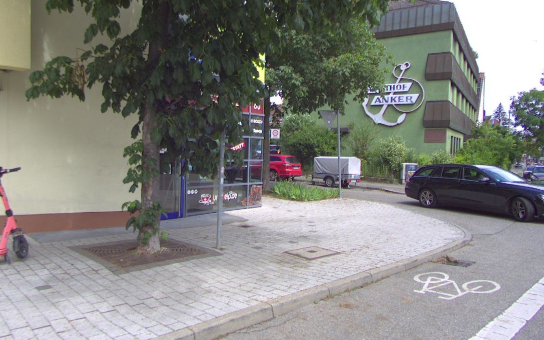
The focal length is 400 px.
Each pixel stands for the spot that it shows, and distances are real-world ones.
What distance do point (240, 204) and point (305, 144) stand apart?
609 inches

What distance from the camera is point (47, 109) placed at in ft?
22.8

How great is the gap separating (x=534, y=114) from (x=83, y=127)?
25787 millimetres

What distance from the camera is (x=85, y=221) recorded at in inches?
300

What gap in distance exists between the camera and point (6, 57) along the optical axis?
573cm

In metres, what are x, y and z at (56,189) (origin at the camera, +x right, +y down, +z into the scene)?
(-4.05, 0.36, 7.17)

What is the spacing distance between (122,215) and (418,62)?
23.6 m

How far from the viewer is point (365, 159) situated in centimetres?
2487

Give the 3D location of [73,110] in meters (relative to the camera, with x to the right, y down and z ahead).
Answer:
(-3.82, -1.11, 7.35)

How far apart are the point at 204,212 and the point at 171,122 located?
4.70 metres

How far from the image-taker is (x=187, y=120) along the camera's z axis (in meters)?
5.61

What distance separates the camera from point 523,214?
39.2 ft

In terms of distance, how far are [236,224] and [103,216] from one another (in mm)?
3029

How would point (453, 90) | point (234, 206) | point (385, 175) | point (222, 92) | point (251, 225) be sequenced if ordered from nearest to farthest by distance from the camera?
point (222, 92) < point (251, 225) < point (234, 206) < point (385, 175) < point (453, 90)

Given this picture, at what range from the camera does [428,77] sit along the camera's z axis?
26.6m

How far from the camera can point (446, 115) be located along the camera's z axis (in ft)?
85.6

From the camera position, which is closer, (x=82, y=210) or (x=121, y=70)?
(x=121, y=70)

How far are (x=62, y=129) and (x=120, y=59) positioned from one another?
271cm

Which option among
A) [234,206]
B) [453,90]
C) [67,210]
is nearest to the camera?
[67,210]

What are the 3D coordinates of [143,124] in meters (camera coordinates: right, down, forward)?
(-2.01, -0.68, 6.11)

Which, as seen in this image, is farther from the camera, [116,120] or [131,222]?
[116,120]

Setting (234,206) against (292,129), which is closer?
(234,206)

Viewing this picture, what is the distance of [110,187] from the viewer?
8013mm
